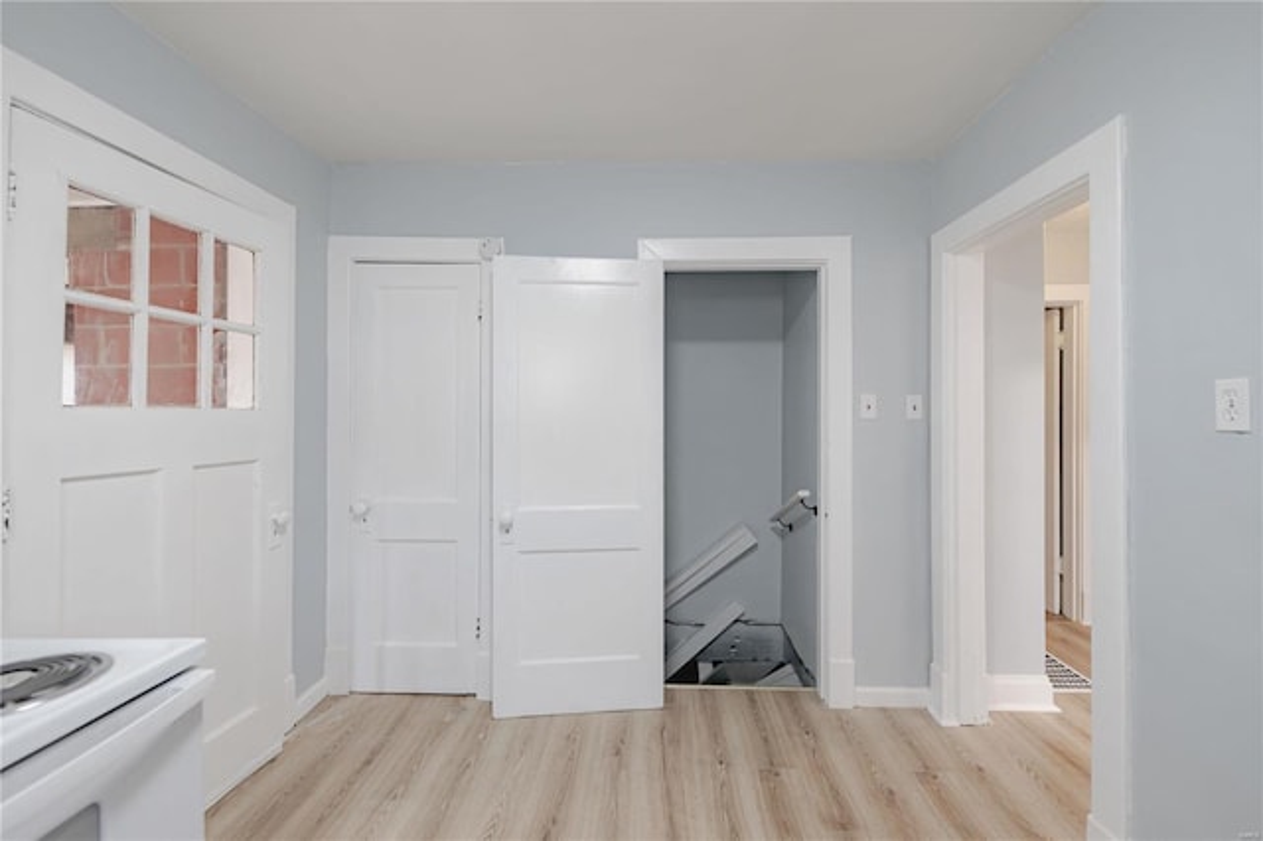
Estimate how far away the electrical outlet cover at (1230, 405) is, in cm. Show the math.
Edge pixels: (1232, 378), (1233, 432)
Actual span ≈ 12.0 cm
Span in the image = √((1233 − 1232)² + (432 − 378)²) = 54 px
Focal length ≈ 670 px
Depth = focal length × actual span ÷ span in the image = 670 × 12.0 ÷ 54 = 148.9 cm
